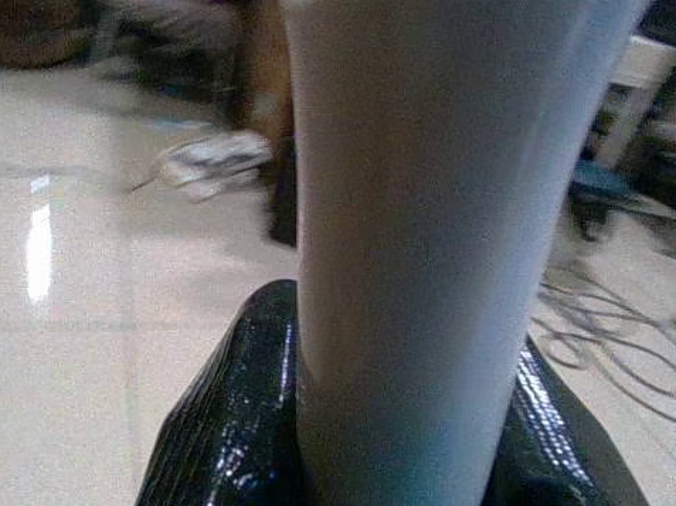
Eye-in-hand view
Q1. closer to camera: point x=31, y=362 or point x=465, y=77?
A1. Point x=465, y=77.

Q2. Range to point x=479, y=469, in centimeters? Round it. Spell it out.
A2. Six centimetres.

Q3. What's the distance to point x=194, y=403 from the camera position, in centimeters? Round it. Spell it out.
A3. Six centimetres.

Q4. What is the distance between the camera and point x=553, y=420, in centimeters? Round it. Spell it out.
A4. Six centimetres.

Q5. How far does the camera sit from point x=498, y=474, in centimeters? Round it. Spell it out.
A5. Six centimetres.

